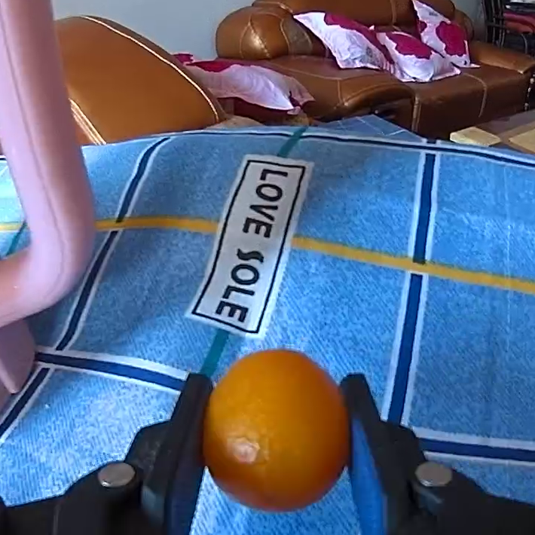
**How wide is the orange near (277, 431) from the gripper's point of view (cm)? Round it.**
3

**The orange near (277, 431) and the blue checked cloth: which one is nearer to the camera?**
orange

